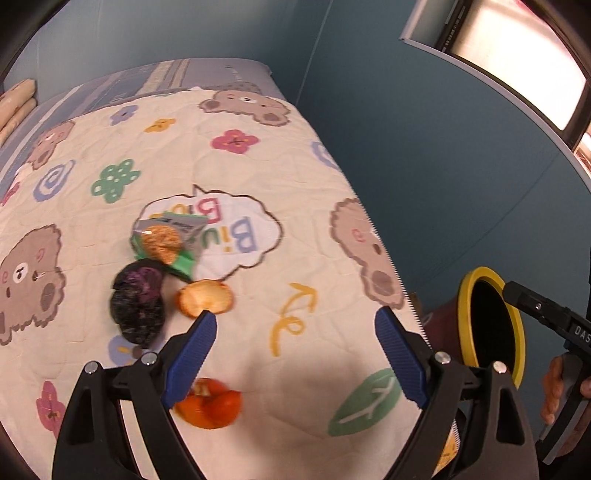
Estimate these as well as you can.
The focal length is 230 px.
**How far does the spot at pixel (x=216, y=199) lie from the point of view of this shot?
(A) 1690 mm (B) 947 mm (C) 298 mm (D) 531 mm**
(C) 298 mm

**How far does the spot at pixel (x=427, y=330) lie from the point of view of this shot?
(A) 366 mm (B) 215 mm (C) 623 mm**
(A) 366 mm

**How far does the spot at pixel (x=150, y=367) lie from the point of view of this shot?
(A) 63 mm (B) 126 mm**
(A) 63 mm

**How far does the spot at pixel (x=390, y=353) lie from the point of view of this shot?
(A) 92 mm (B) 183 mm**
(A) 92 mm

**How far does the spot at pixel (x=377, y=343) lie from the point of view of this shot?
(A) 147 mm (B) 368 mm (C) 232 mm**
(C) 232 mm

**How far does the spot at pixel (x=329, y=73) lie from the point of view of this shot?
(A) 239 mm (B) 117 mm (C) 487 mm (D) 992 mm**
(D) 992 mm

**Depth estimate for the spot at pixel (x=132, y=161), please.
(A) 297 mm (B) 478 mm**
(A) 297 mm

